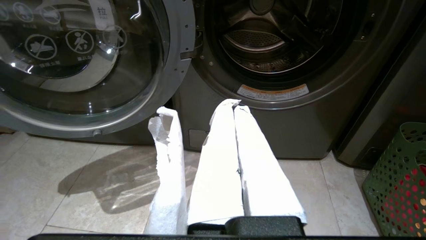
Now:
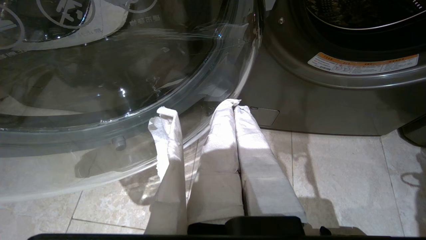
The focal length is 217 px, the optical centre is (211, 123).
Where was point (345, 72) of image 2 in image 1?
[265, 99]
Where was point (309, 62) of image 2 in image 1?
[237, 92]
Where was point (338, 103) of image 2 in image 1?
[268, 124]
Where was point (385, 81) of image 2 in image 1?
[295, 103]
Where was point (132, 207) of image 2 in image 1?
[102, 215]
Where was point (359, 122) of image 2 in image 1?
[294, 144]
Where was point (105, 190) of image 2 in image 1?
[81, 202]
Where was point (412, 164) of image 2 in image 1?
[347, 181]
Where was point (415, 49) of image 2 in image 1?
[303, 79]
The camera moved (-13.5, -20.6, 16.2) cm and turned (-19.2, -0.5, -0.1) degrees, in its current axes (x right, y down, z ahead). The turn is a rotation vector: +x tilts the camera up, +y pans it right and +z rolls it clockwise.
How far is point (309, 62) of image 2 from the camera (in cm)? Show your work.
In image 1: (237, 92)
Lens distortion: small
Corrected for the turn = (237, 92) rotated by (19.2, 0.5, 0.1) degrees = (242, 11)
Shift in x = 242 - 309 = -67 px
Pixels from centre = 242 - 211 = 31 px
Depth = (focal length × move right - pixels from centre × move ahead) / shift = (217 × (-13.5) - 31 × 16.2) / (-67) = (-2929.5 - 502.2) / (-67) = -3431.7 / (-67) = 51.2 cm
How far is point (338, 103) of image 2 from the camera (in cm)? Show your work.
In image 1: (268, 124)
Lens distortion: small
Corrected for the turn = (268, 124) rotated by (19.2, 0.5, 0.1) degrees = (273, 49)
Shift in x = 273 - 338 = -65 px
Pixels from centre = 273 - 211 = 62 px
Depth = (focal length × move right - pixels from centre × move ahead) / shift = (217 × (-13.5) - 62 × 16.2) / (-65) = (-2929.5 - 1004.4) / (-65) = -3933.9 / (-65) = 60.5 cm
